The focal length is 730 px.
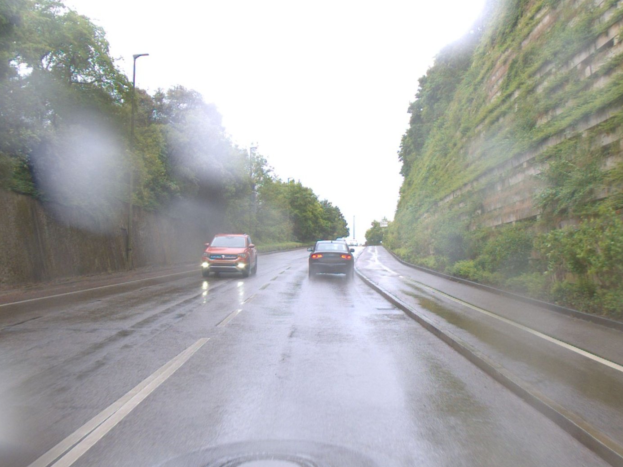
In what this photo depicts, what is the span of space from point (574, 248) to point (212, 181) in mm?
26119

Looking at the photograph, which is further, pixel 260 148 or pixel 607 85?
pixel 260 148

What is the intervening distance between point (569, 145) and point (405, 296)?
5.48m

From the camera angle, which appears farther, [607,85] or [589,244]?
[607,85]

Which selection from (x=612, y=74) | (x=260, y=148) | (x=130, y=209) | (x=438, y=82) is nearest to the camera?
(x=612, y=74)

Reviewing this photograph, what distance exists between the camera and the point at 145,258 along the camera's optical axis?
29.9 m

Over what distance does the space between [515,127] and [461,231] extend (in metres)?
3.96

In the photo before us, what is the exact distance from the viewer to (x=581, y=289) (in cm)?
1391

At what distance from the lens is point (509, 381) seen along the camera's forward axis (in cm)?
773

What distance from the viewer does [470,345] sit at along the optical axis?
32.7ft

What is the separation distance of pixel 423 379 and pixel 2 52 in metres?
13.5

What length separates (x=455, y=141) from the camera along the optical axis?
41426 mm

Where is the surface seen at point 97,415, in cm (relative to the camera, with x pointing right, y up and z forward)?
(-187, -152, 642)

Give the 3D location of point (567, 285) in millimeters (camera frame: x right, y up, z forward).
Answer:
(5062, -985, 14169)

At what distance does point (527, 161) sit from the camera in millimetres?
22260

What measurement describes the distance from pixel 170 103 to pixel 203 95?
192cm

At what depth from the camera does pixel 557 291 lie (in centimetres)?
1448

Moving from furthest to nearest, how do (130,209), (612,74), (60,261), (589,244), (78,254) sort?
(130,209)
(78,254)
(60,261)
(612,74)
(589,244)

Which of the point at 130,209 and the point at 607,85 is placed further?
the point at 130,209

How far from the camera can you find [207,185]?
125 feet

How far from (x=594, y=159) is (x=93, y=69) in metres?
19.8

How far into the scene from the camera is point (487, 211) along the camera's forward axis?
25.8 meters

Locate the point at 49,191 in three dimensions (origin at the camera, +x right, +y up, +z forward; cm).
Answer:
(-789, 121, 2217)
